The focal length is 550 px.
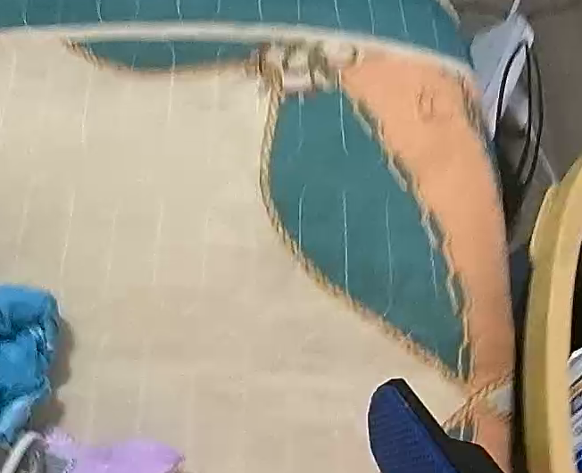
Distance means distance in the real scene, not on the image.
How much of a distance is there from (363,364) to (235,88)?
0.13 metres

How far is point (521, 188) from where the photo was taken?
54.3cm

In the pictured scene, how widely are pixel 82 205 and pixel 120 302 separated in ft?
0.15

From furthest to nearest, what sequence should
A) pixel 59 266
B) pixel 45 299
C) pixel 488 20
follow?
pixel 488 20
pixel 59 266
pixel 45 299

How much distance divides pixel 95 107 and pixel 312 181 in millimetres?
101

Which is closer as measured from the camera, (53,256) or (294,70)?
(53,256)

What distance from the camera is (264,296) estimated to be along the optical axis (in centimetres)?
21.3

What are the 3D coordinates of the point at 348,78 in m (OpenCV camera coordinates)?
(0.029, -0.073, 0.249)

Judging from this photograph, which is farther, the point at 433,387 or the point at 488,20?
the point at 488,20

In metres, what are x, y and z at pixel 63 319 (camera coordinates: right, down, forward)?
(-0.087, 0.033, 0.199)

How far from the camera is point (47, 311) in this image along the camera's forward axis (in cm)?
18.3

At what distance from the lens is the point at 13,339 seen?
17.6 cm

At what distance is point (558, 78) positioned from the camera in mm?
627

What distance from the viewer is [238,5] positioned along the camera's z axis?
247mm

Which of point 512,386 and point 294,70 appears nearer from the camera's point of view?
point 512,386

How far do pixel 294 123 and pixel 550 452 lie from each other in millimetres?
171

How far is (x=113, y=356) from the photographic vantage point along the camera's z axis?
19.8cm

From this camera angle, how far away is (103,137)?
0.22 metres

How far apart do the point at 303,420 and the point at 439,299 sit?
0.07 metres

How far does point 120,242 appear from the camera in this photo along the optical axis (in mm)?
212

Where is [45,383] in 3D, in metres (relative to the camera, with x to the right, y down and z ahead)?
(-0.086, 0.053, 0.176)

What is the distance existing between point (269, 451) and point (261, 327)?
0.156ft

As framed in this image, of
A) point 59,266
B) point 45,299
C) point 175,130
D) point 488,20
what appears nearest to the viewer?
point 45,299
